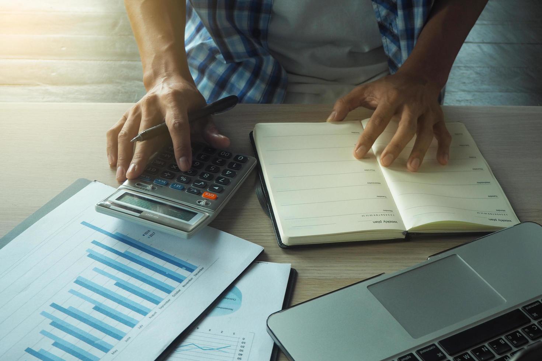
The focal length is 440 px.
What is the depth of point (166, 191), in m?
0.560
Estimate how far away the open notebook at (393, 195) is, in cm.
58.5
